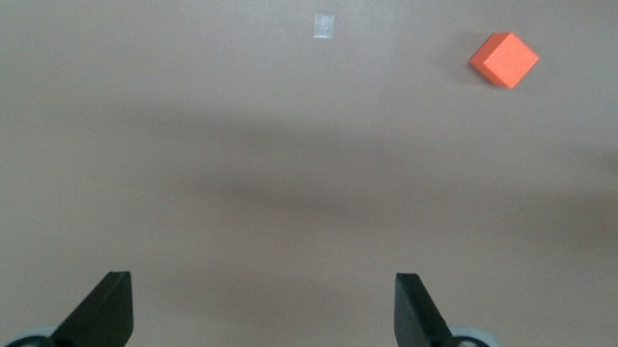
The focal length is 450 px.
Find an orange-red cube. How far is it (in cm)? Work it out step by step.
Location: (505, 58)
Endpoints: (485, 43), (523, 76)
Apparent span = √((523 - 485)² + (76 - 43)²) = 50 px
Actual span ≈ 6.1 cm
Distance = focal length × actual span / apparent span = 450 × 6.1 / 50 = 54.9 cm
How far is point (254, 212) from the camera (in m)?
0.618
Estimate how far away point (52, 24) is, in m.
0.584
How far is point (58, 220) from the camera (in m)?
0.624
